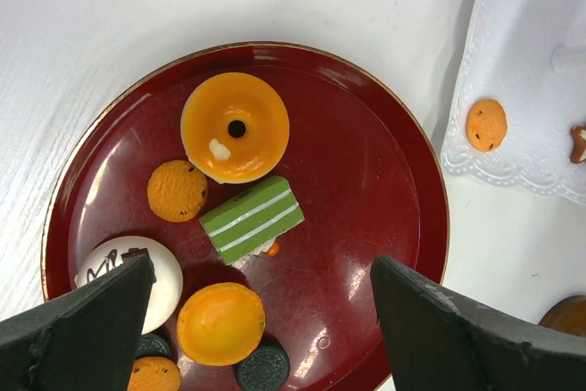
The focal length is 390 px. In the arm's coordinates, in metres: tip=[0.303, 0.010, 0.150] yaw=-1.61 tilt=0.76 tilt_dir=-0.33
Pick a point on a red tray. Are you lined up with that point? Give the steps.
Red tray: at (358, 165)
Going straight down, the gripper lands at: (218, 217)
Gap right in the image ≈ 0.116 m
Gap up in the image ≈ 0.033 m
Image right, in the arm's axes = (cos(yaw), sin(yaw)) = (cos(-1.61), sin(-1.61)) = (-0.039, -0.999)
Image up, in the arm's axes = (-sin(yaw), cos(yaw)) = (0.999, -0.039)
Move = gap right · image right + gap up · image up = 0.116 · (-0.039, -0.999) + 0.033 · (0.999, -0.039) = (0.028, -0.117) m
Goal = tip + move = (0.303, 0.010) + (0.028, -0.117) = (0.331, -0.107) m
Length of the move = √(0.028² + (-0.117)²) = 0.120 m
Lined up (within 0.02 m)? 0.120 ≥ 0.02, so no
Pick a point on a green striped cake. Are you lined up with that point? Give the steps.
Green striped cake: at (244, 223)
Going straight down, the gripper lands at: (218, 217)
Gap right in the image ≈ 0.018 m
Gap up in the image ≈ -0.004 m
Image right, in the arm's axes = (cos(yaw), sin(yaw)) = (cos(-1.61), sin(-1.61)) = (-0.039, -0.999)
Image up, in the arm's axes = (-sin(yaw), cos(yaw)) = (0.999, -0.039)
Move = gap right · image right + gap up · image up = 0.018 · (-0.039, -0.999) + (-0.004) · (0.999, -0.039) = (-0.005, -0.018) m
Goal = tip + move = (0.303, 0.010) + (-0.005, -0.018) = (0.298, -0.008) m
Length of the move = √((-0.005)² + (-0.018)²) = 0.019 m
Lined up (within 0.02 m)? 0.019 < 0.02, so yes
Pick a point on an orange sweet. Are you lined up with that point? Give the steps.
Orange sweet: at (221, 316)
Going straight down, the gripper lands at: (218, 217)
Gap right in the image ≈ 0.001 m
Gap up in the image ≈ -0.069 m
Image right, in the arm's axes = (cos(yaw), sin(yaw)) = (cos(-1.61), sin(-1.61)) = (-0.039, -0.999)
Image up, in the arm's axes = (-sin(yaw), cos(yaw)) = (0.999, -0.039)
Move = gap right · image right + gap up · image up = 0.001 · (-0.039, -0.999) + (-0.069) · (0.999, -0.039) = (-0.069, 0.002) m
Goal = tip + move = (0.303, 0.010) + (-0.069, 0.002) = (0.234, 0.012) m
Length of the move = √((-0.069)² + 0.002²) = 0.069 m
Lined up (within 0.02 m)? 0.069 ≥ 0.02, so no
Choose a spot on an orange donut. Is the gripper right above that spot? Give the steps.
Orange donut: at (235, 116)
Going straight down, the gripper lands at: (218, 217)
Gap right in the image ≈ 0.011 m
Gap up in the image ≈ 0.065 m
Image right, in the arm's axes = (cos(yaw), sin(yaw)) = (cos(-1.61), sin(-1.61)) = (-0.039, -0.999)
Image up, in the arm's axes = (-sin(yaw), cos(yaw)) = (0.999, -0.039)
Move = gap right · image right + gap up · image up = 0.011 · (-0.039, -0.999) + 0.065 · (0.999, -0.039) = (0.065, -0.014) m
Goal = tip + move = (0.303, 0.010) + (0.065, -0.014) = (0.368, -0.004) m
Length of the move = √(0.065² + (-0.014)²) = 0.066 m
Lined up (within 0.02 m)? 0.066 ≥ 0.02, so no
